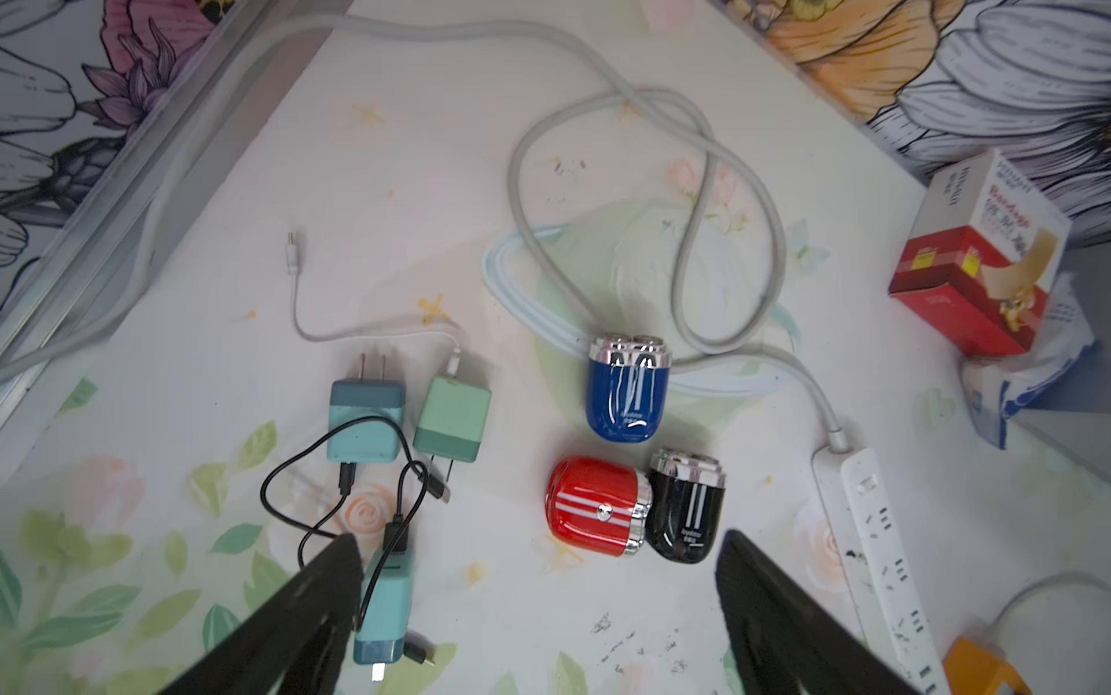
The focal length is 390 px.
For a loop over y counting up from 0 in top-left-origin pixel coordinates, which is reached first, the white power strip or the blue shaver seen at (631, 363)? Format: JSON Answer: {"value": "the blue shaver"}
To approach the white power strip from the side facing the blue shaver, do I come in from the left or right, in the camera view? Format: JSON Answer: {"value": "left"}
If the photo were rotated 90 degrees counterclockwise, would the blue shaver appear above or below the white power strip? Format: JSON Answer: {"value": "below"}
